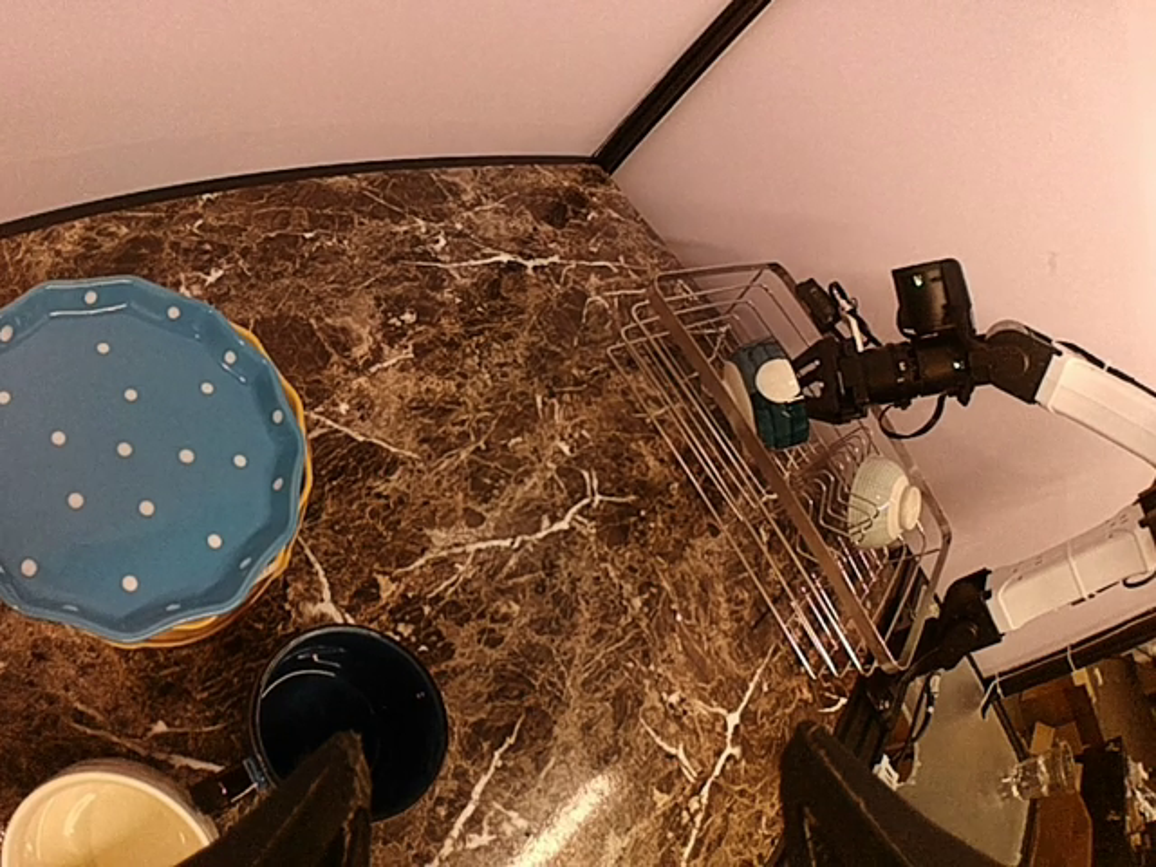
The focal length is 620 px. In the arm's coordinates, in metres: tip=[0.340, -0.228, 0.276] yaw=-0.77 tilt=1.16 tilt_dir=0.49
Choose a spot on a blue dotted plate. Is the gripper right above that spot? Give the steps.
Blue dotted plate: pixel (154, 441)
Going straight down, the gripper lands at: (293, 791)
Gap right in the image: about -0.112 m
Gap up in the image: about 0.143 m
Image right, in the arm's axes = (cos(yaw), sin(yaw)) = (cos(-0.77), sin(-0.77)) = (0.718, -0.696)
Image up, in the arm's axes = (-sin(yaw), cos(yaw)) = (0.696, 0.718)
Move = gap right * image right + gap up * image up = -0.112 * (0.718, -0.696) + 0.143 * (0.696, 0.718) = (0.019, 0.181) m
New position = tip + move = (0.340, -0.228) + (0.019, 0.181) = (0.359, -0.047) m
Distance to move = sqrt(0.019^2 + 0.181^2) = 0.182 m
Lined up (within 0.02 m)? 0.182 >= 0.02, so no
